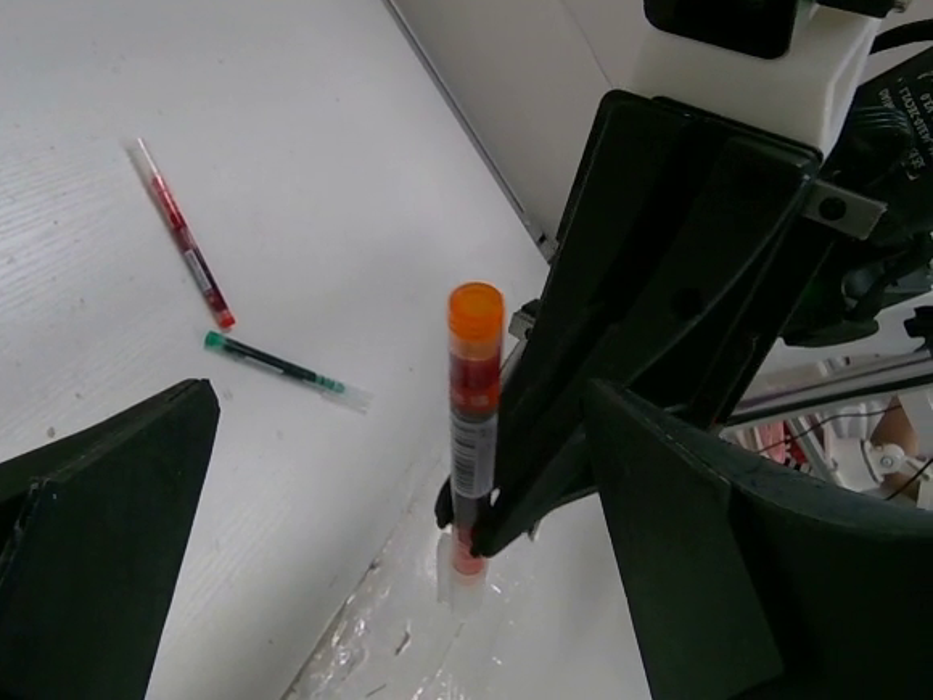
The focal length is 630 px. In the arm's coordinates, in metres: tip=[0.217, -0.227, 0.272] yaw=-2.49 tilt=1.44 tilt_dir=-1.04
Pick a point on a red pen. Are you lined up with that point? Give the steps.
Red pen: pixel (187, 245)
Where the gripper would land if lowered vertically: (55, 538)
Offset right in the picture: about 0.032 m
Offset up in the picture: about 0.195 m
Picture right, in the arm's axes = (cos(yaw), sin(yaw)) = (cos(-2.49), sin(-2.49)) = (-0.795, -0.606)
Picture up, in the arm's axes = (-sin(yaw), cos(yaw)) = (0.606, -0.795)
Move = offset right * picture right + offset up * picture up = 0.032 * (-0.795, -0.606) + 0.195 * (0.606, -0.795) = (0.093, -0.174) m
Target = tip + move = (0.217, -0.227) + (0.093, -0.174) = (0.310, -0.401) m
Distance to move = sqrt(0.093^2 + (-0.174)^2) = 0.197 m
Lined up (within 0.02 m)? 0.197 >= 0.02, so no
